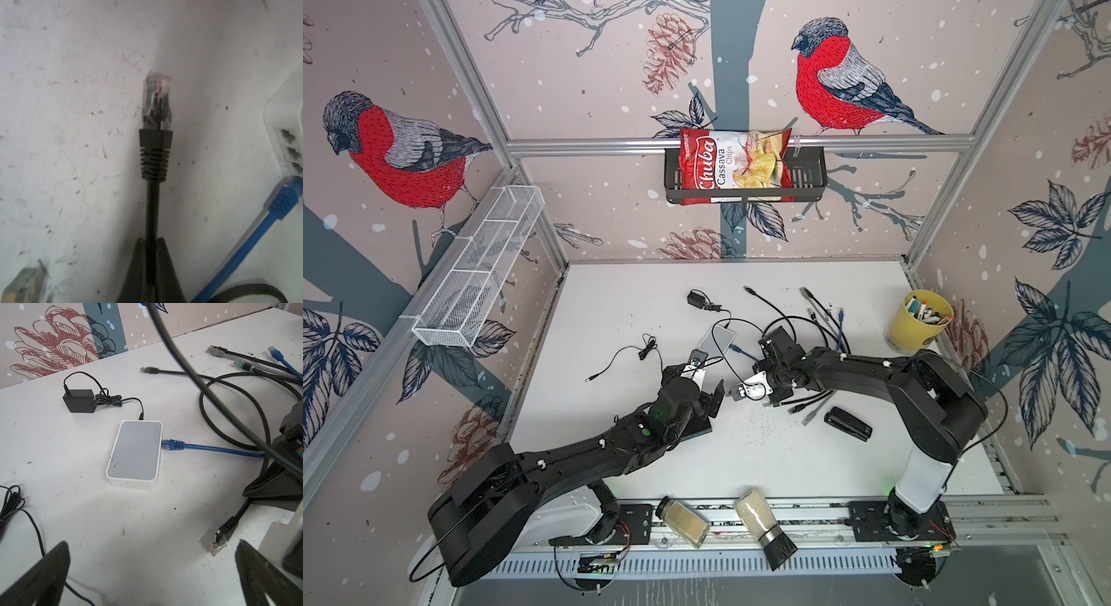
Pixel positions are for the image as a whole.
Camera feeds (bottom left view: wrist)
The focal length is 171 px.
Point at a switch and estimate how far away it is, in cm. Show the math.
Location: (135, 449)
Edge pixels: (130, 488), (138, 419)
Apparent span = √((138 − 130)² + (488 − 419)²) = 69 px
Real span ≈ 10.7 cm
Depth = focal length × real span / apparent span = 171 × 10.7 / 69 = 26.5 cm
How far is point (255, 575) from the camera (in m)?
0.077
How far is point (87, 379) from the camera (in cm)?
40.6
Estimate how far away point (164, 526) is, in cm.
20.4
